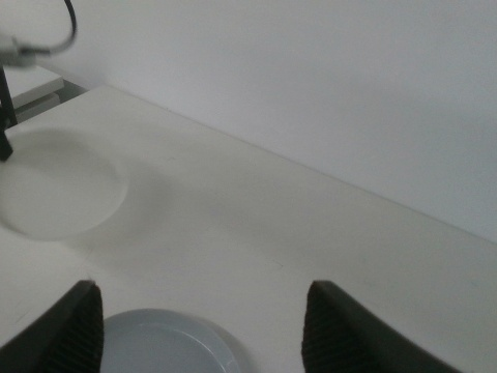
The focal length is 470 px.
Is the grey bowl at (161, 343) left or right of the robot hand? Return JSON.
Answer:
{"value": "left"}
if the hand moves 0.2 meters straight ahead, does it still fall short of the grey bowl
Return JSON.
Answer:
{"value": true}
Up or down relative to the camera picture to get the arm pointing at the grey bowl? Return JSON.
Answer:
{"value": "down"}
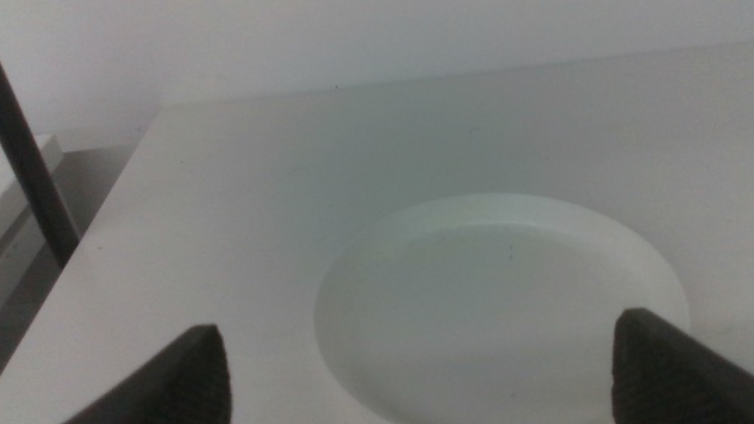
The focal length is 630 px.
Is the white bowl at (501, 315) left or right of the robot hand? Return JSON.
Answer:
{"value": "right"}
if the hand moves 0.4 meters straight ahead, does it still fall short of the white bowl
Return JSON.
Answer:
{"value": false}
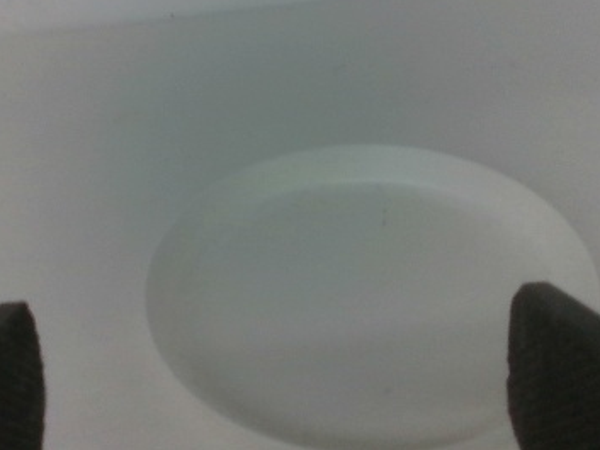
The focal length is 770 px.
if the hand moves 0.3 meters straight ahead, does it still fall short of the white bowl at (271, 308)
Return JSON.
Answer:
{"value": false}
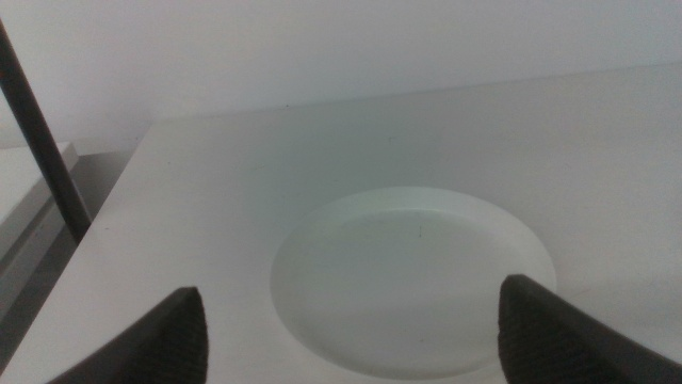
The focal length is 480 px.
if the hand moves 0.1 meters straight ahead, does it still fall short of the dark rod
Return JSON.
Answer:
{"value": true}
